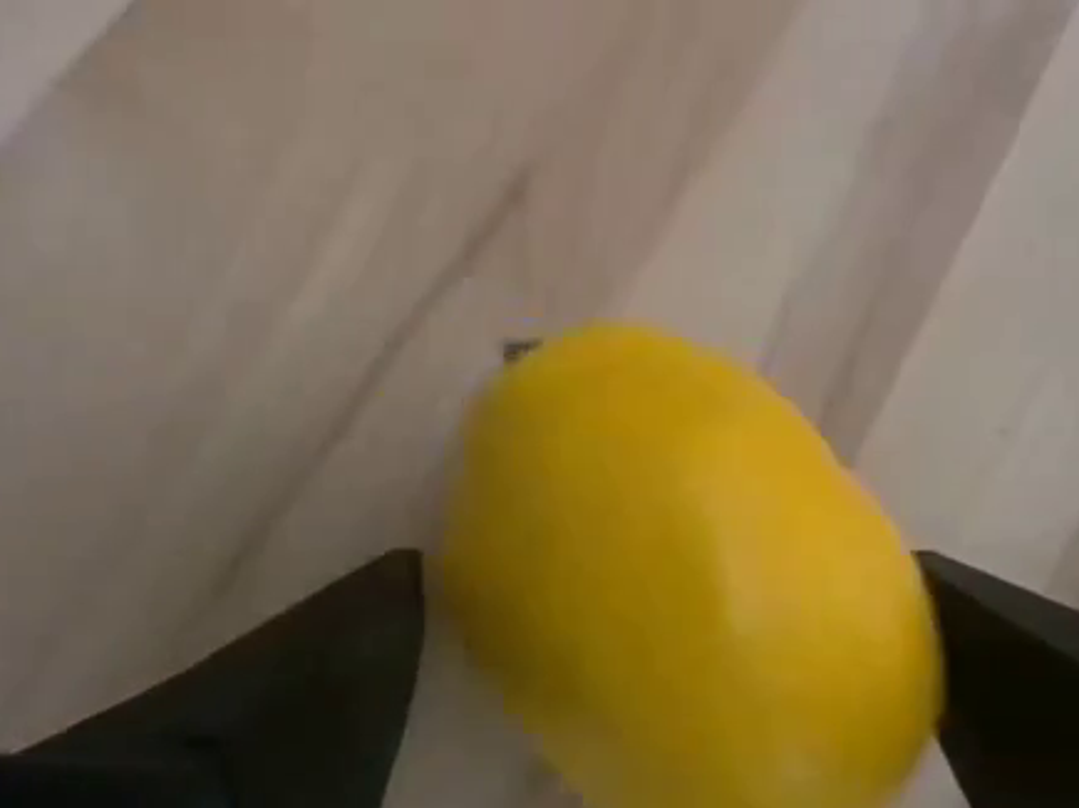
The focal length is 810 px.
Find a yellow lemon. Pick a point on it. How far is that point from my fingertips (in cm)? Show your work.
Where the fingertips would meet: at (665, 588), depth ≈ 10.9 cm
Yellow lemon: at (685, 596), depth ≈ 7.8 cm
Ahead = object depth − fingertip depth = 7.8 − 10.9 = -3.1 cm
Right of the fingertips ≈ -0.1 cm
Down from the fingertips ≈ -0.5 cm
Distance = √(ahead² + right² + down²) = √((-3.1)² + (-0.1)² + (-0.5)²) = 3.1 cm
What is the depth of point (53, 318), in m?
0.114
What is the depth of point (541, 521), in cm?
8.6
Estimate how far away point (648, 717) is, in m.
0.079
